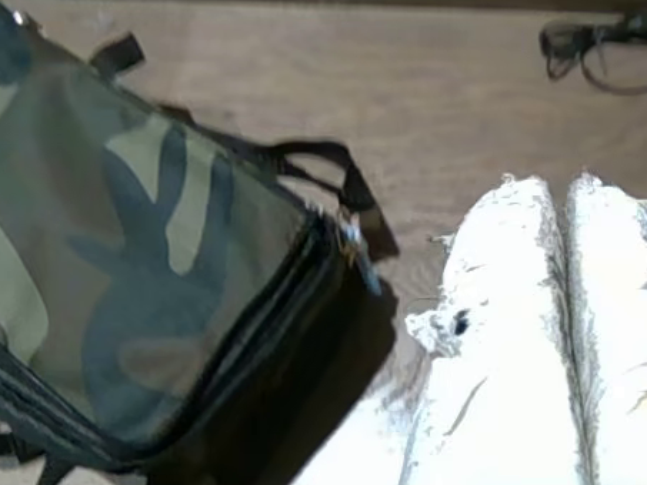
Measure the spot at [80, 120] to the spot at [186, 221], straight line. Answer in cm. Round it.

Approx. 10 cm.

Measure the spot at [0, 22] to the spot at [24, 398], straight line. Answer in cm. Round it.

Approx. 26 cm.

Measure the spot at [509, 147] to the spot at [433, 234], straight line. Answer in cm. Round it.

Approx. 10 cm.

Find the difference in distance from the camera, the spot at [433, 234] versus the spot at [186, 221]. Answer in cm. Round it.

Approx. 17 cm.

